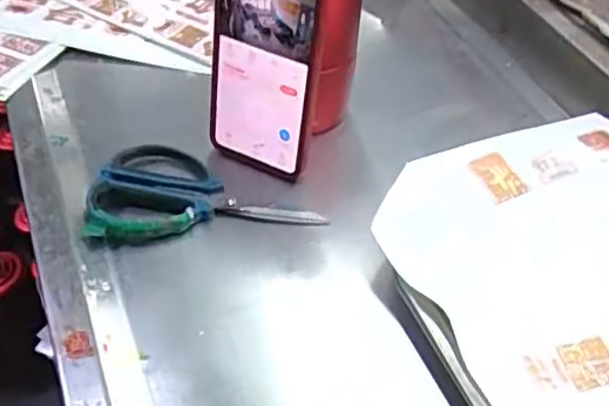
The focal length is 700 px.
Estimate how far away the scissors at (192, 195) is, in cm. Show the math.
Opposite edges: (83, 219), (326, 220)
Real size across the line of sight: about 17.6 cm
Apparent size = sqrt((326 - 83)^2 + (220 - 219)^2) = 243 px
Distance = focal length * real size / apparent size = 700 * 17.6 / 243 = 50.7 cm
